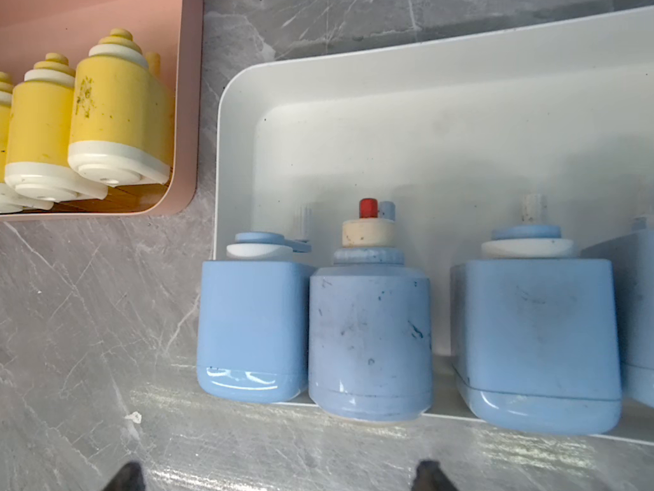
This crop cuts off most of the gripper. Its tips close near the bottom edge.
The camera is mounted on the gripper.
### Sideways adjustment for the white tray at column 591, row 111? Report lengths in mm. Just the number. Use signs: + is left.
-172

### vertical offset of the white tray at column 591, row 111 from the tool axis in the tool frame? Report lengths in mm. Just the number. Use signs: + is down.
-42

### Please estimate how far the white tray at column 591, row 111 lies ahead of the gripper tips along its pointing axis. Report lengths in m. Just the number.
0.182

